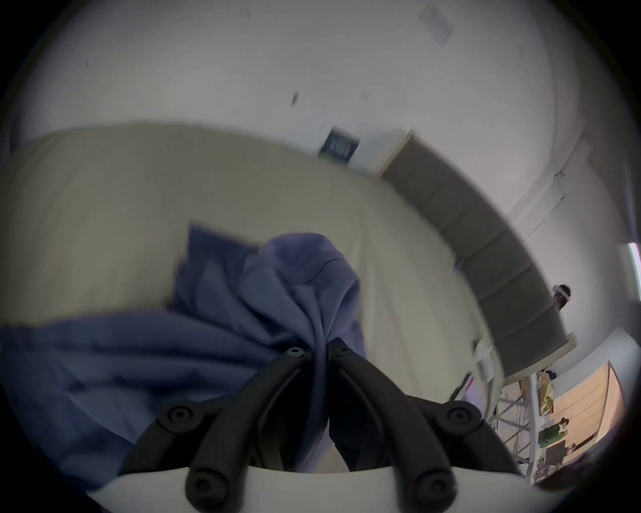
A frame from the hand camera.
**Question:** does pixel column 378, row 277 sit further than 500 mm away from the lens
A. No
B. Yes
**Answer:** A.

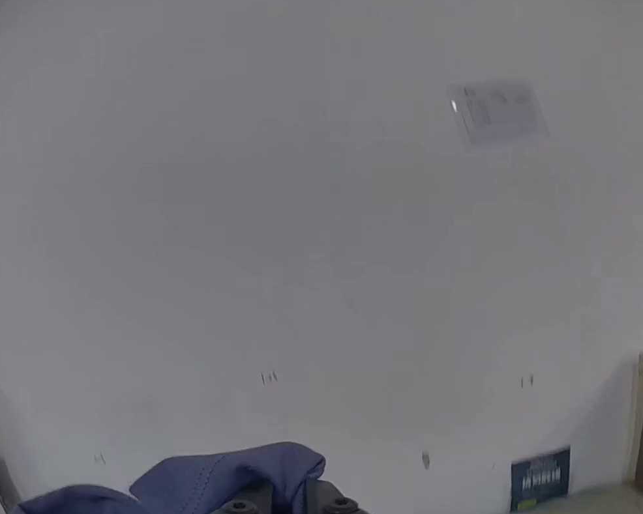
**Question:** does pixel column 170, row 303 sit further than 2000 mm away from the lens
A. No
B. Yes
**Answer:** A.

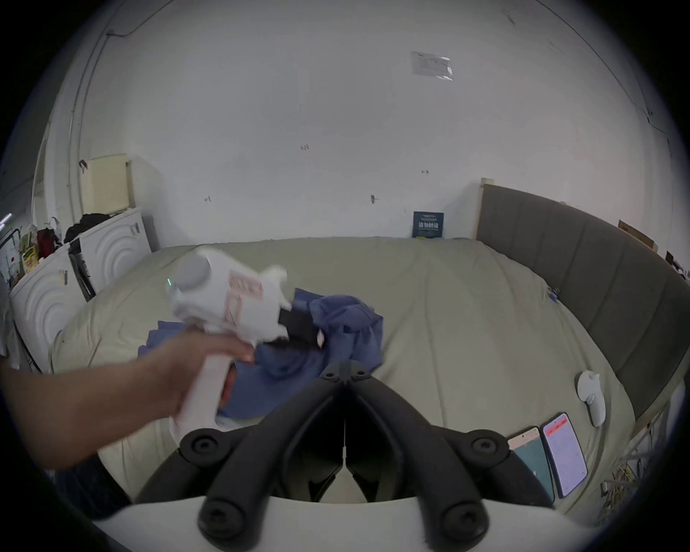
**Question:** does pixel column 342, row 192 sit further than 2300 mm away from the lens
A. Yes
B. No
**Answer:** B.

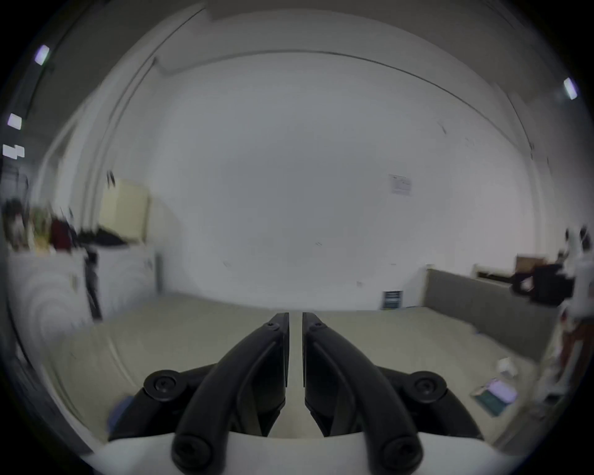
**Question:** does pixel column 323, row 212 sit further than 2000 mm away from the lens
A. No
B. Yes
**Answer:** A.

